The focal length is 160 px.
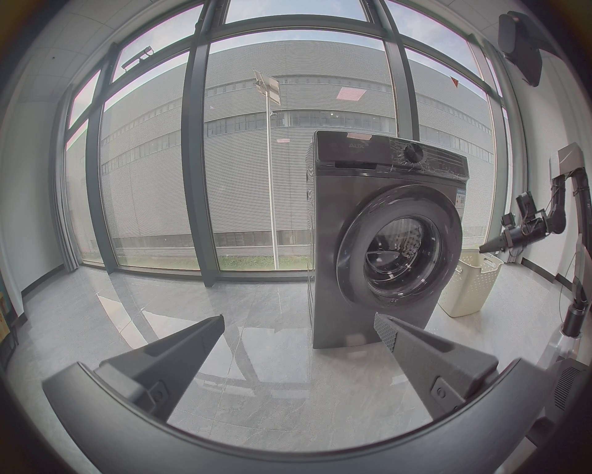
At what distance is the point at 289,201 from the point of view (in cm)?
106.6

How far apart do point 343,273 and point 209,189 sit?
41.41 inches

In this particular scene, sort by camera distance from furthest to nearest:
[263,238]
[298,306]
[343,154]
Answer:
[263,238] → [298,306] → [343,154]

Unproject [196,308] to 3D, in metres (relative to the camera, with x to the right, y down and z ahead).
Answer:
(-0.626, 0.456, 0.875)

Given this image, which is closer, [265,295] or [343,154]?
[343,154]

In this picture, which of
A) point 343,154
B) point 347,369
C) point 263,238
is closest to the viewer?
point 343,154

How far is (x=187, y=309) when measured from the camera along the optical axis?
0.856m

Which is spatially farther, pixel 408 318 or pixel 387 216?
pixel 408 318

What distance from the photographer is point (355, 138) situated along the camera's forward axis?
37.0 centimetres

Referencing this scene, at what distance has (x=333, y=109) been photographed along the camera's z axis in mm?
863

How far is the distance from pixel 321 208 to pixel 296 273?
2.770 feet

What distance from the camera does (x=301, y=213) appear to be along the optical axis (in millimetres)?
1089

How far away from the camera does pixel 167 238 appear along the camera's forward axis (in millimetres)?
1150

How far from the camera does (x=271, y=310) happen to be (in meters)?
0.890

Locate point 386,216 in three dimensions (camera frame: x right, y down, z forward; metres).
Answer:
(0.273, -0.062, 0.437)

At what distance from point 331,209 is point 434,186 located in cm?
36.0

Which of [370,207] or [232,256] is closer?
[370,207]

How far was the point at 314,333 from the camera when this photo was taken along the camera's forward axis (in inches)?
22.86

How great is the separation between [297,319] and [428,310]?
2.165 feet

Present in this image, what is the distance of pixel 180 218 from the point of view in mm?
1092

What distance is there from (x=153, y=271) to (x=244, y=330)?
46.42 inches

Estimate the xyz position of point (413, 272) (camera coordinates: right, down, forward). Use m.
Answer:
(0.468, 0.141, 0.540)

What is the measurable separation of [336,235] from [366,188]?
155 millimetres
